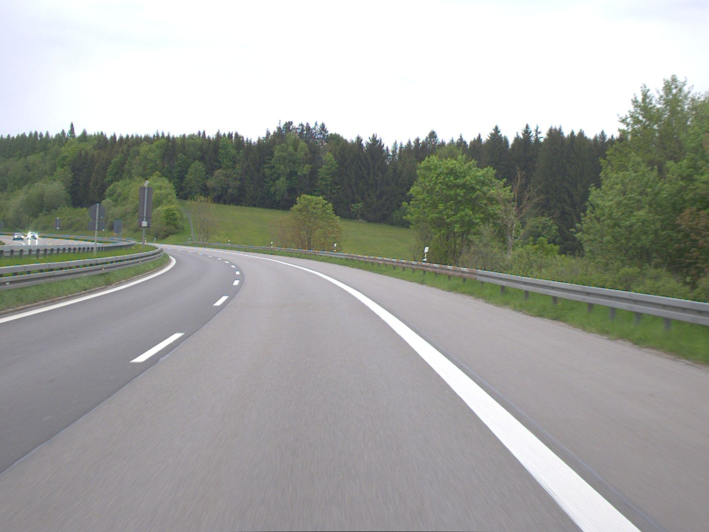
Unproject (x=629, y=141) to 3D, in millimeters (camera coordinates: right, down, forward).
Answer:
(9956, -4464, 54946)

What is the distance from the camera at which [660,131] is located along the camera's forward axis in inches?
2158

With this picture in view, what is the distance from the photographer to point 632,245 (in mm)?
47956

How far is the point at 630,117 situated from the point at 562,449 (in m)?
45.7

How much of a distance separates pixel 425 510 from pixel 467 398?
6.49 metres

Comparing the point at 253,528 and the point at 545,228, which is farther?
the point at 545,228

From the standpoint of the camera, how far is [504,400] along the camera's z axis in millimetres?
14904

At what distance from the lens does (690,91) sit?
56424 millimetres

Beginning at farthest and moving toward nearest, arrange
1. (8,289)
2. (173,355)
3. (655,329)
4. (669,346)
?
1. (8,289)
2. (655,329)
3. (669,346)
4. (173,355)

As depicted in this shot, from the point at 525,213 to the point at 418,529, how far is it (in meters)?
72.1

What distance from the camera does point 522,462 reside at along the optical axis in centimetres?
1065

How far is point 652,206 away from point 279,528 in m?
41.9

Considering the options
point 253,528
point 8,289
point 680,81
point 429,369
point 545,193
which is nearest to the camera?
point 253,528

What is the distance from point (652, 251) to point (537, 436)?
3672 cm

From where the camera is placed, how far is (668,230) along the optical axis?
47.4 metres

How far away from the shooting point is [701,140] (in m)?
50.1

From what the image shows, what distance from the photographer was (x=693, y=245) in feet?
158

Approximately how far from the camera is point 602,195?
1931 inches

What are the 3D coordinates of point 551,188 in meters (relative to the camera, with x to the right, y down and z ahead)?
(10.26, -4.01, 79.22)

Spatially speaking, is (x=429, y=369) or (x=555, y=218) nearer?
(x=429, y=369)

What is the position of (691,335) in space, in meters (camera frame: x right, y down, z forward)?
(4.92, 1.01, 22.21)

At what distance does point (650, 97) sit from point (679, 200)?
884 cm

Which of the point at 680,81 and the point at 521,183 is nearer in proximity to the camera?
the point at 680,81
